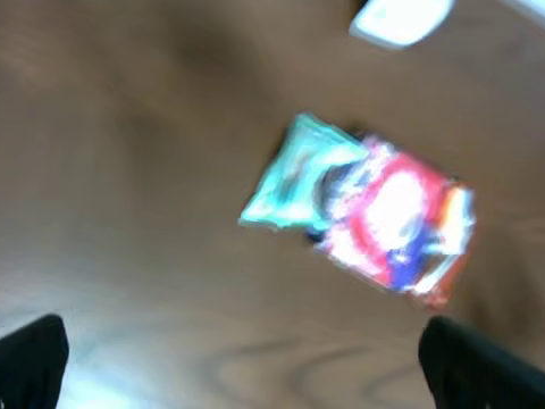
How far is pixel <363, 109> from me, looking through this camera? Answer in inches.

Around 17.5 in.

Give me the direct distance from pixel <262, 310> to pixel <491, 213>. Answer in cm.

Roughly 34.6 cm in a straight line.

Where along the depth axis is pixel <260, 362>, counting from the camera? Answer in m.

Looks like 0.371 m.

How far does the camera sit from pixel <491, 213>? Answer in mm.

516 mm from the camera.

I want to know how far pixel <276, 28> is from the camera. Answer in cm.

Close to 40.3 cm.

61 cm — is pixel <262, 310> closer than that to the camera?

yes

